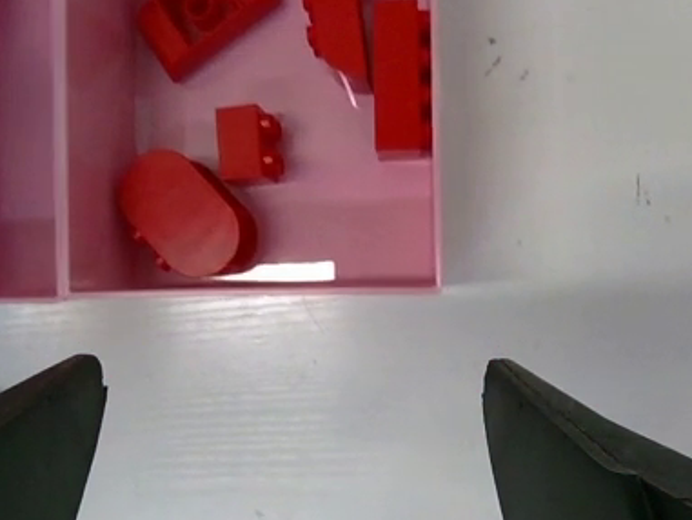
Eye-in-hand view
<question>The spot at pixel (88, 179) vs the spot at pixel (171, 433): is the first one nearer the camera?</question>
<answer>Yes</answer>
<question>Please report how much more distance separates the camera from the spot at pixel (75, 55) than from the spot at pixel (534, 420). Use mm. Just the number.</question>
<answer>173</answer>
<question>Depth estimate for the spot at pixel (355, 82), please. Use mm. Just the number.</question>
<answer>314</answer>
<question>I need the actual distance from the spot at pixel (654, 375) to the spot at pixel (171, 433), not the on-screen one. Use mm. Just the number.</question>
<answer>228</answer>
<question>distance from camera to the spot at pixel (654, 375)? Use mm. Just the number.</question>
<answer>321</answer>
